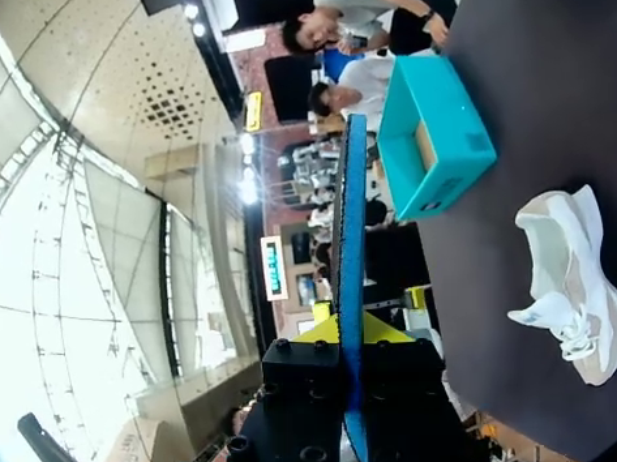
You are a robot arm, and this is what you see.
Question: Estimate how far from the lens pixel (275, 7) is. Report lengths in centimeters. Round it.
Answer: 472 cm.

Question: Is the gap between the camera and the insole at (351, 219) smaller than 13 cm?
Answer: Yes.

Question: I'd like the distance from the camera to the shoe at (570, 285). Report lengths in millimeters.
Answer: 188 mm.

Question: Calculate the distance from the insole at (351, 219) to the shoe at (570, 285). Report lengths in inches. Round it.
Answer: 11 in.

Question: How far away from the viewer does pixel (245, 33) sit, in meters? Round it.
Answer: 5.43 m.

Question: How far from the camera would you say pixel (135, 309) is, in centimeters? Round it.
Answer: 464 cm.

